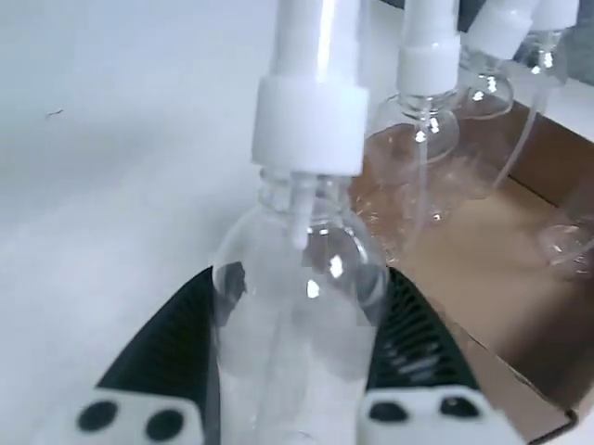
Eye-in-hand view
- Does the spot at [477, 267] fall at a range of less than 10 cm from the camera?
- no
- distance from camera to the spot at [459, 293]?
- 23.3 cm
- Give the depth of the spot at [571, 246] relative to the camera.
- 24.8 cm
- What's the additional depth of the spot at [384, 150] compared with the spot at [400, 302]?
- 7.2 cm
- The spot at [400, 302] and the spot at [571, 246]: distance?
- 18.9 cm
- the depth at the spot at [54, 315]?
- 20.9 cm
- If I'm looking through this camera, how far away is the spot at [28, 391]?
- 18.6 cm
